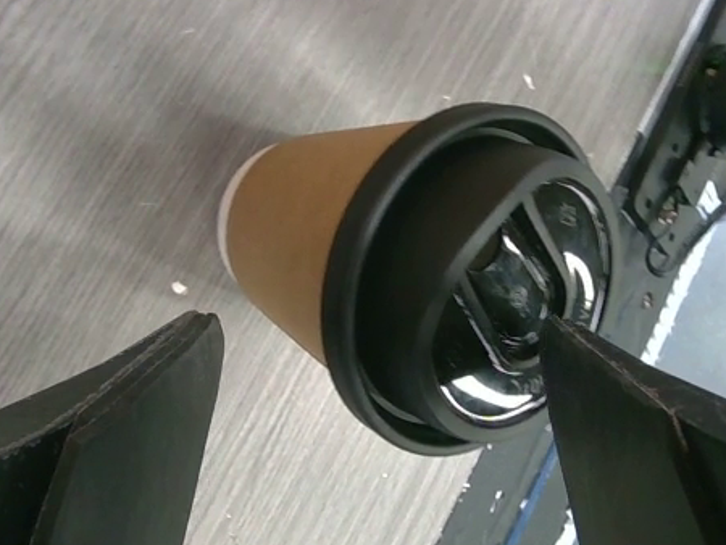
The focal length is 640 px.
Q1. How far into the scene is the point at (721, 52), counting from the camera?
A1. Somewhere near 0.365m.

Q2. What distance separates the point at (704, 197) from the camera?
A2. Roughly 0.396m.

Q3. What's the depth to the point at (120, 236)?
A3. The depth is 0.197m.

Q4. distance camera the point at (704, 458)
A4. Roughly 0.072m from the viewpoint.

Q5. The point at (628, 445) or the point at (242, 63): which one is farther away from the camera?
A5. The point at (242, 63), it's more distant.

